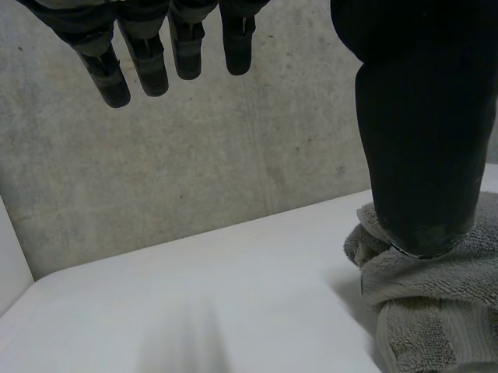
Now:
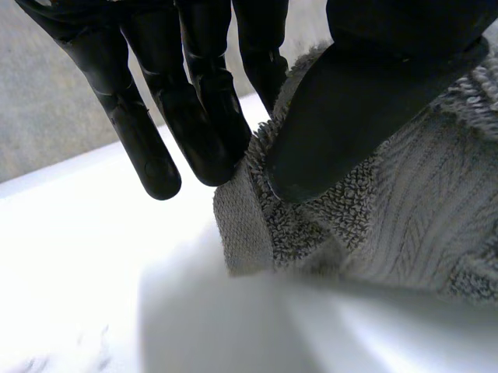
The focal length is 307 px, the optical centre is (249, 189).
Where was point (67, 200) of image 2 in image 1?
[124, 317]
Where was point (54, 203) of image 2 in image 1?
[112, 317]
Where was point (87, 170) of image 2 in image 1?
[141, 277]
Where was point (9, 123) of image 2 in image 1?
[81, 220]
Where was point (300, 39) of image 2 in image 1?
[341, 164]
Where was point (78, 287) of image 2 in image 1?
out of view
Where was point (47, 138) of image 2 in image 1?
[108, 234]
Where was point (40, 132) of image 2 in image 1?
[104, 229]
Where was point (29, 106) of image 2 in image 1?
[101, 206]
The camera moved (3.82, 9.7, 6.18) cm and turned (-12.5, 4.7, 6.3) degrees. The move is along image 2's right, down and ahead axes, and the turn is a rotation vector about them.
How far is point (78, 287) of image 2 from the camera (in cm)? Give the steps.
Same point in image 1: out of view, so can't triangulate
Depth by eye ≈ 22.2 cm
